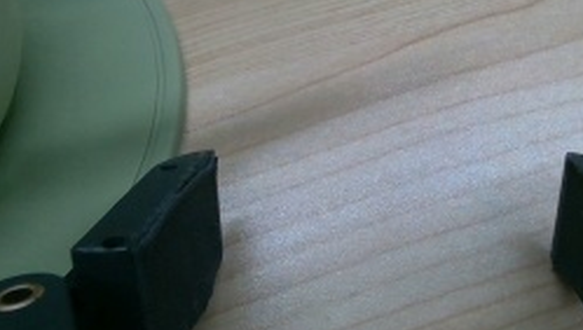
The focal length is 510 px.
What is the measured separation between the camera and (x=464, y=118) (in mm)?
118

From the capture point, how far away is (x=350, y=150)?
0.12 metres

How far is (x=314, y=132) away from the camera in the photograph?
119 millimetres

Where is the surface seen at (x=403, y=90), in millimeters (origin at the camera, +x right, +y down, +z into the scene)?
(28, -18, 123)

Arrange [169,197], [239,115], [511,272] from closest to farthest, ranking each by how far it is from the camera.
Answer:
[169,197]
[511,272]
[239,115]

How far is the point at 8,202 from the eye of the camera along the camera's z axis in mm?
111

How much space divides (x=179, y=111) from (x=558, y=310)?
0.09m

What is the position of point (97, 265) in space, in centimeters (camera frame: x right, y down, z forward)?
(-2.4, 1.2, 6.5)

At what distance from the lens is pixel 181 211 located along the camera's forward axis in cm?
7.7

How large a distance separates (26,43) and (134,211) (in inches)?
3.25

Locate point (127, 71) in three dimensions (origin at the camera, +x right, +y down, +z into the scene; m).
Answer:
(-0.039, -0.023, 0.126)

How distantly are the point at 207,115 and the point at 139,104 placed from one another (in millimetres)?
15

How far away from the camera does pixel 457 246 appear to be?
4.04 inches

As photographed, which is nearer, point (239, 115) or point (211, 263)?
point (211, 263)

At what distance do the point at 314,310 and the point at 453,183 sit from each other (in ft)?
0.13

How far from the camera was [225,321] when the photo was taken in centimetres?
10.0

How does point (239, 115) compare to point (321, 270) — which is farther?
point (239, 115)

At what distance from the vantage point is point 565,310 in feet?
0.31

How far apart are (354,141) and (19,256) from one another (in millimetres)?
73

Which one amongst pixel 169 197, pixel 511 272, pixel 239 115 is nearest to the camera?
pixel 169 197

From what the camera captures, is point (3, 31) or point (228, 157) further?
point (228, 157)

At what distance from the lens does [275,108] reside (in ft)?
0.40
